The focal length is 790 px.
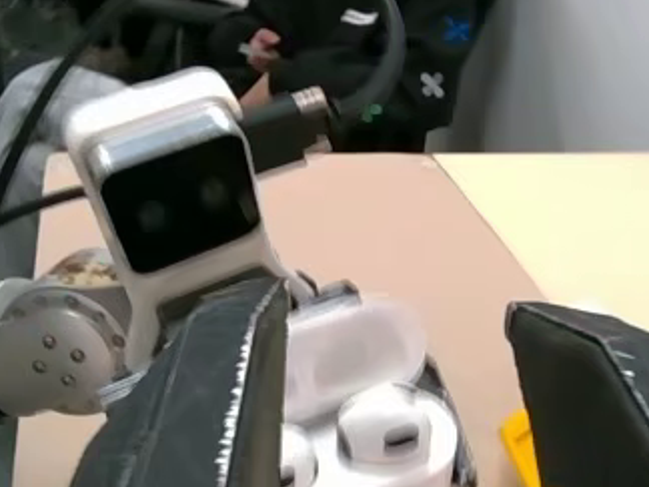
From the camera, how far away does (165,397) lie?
68 millimetres

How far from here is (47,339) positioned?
1.026ft

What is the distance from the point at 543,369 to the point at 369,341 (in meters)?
0.12

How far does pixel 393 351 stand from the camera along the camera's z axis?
208mm

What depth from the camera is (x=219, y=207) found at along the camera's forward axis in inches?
8.58

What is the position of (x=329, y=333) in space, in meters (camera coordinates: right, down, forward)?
(0.001, 0.024, 0.208)

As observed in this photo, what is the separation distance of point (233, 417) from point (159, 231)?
6.11 inches

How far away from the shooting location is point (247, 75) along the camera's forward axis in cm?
123.2

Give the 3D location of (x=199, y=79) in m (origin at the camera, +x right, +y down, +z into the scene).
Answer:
(-0.034, -0.044, 0.214)

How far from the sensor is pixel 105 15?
0.878 feet

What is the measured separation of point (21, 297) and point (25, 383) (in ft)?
0.12

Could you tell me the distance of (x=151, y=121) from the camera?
207mm

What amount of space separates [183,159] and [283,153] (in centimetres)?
3.8

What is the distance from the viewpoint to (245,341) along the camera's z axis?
0.08 meters

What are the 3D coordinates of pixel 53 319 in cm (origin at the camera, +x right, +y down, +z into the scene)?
(-10.5, 2.9, 30.6)

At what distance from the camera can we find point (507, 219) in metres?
0.72
